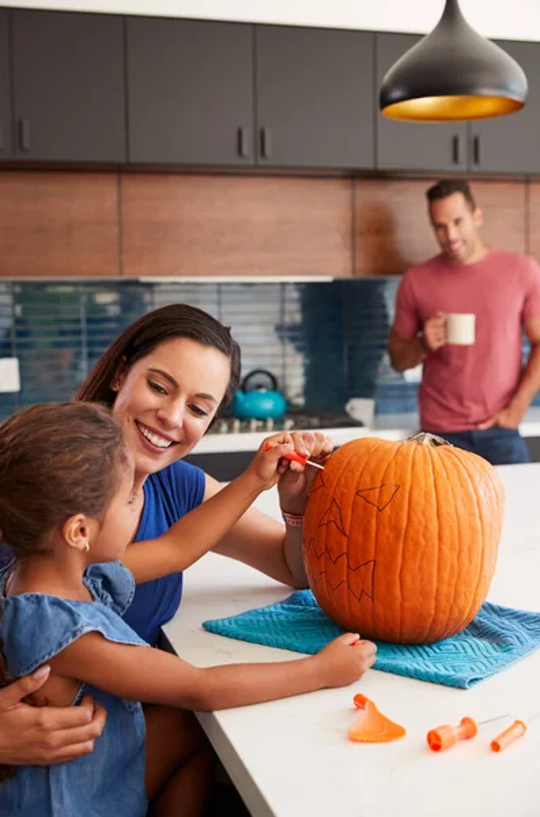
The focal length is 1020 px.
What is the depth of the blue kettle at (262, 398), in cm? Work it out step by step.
Opposite edges: (231, 403), (287, 403)
Physical size across the line of sight: about 22.6 cm
Size in the image = 287 - 231 = 56 px
Depth = focal length * physical size / size in the image = 1020 * 22.6 / 56 = 411.6 cm
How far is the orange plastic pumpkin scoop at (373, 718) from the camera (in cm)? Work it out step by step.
Opposite edges: (348, 732), (405, 731)
Physical size across the line of sight: about 5.9 cm
Size in the image = sqrt((405 - 348)^2 + (732 - 731)^2) = 57 px
Depth = focal length * physical size / size in the image = 1020 * 5.9 / 57 = 105.6 cm
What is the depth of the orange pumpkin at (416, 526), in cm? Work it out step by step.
Opposite edges: (420, 434), (418, 643)
Physical size across the line of sight: about 26.5 cm
Size in the image = sqrt((420 - 418)^2 + (643 - 434)^2) = 209 px
Depth = focal length * physical size / size in the image = 1020 * 26.5 / 209 = 129.3 cm
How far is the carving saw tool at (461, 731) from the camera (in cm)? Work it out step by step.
Opposite edges: (427, 744), (505, 715)
Physical size across the line of sight: about 8.3 cm
Size in the image = sqrt((505 - 427)^2 + (744 - 715)^2) = 83 px
Depth = focal length * physical size / size in the image = 1020 * 8.3 / 83 = 102.0 cm
